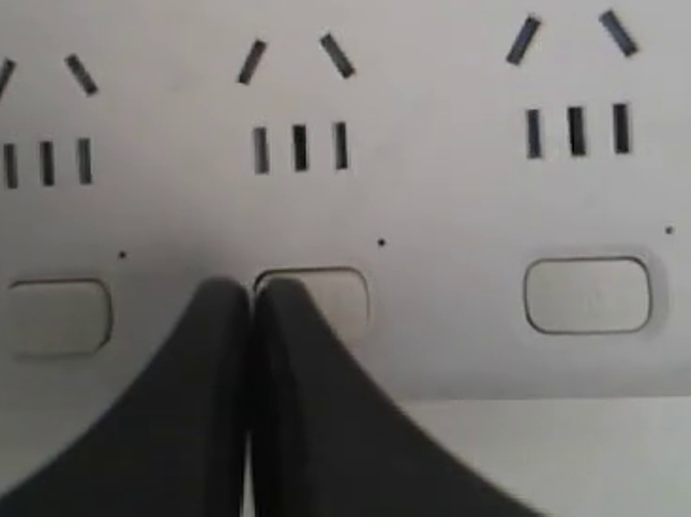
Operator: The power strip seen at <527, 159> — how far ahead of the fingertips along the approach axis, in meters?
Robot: 0.031 m
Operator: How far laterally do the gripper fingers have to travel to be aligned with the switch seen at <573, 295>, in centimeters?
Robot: 4.9 cm right
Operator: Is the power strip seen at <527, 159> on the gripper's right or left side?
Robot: Right
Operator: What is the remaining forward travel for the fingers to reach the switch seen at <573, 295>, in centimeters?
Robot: 2.3 cm
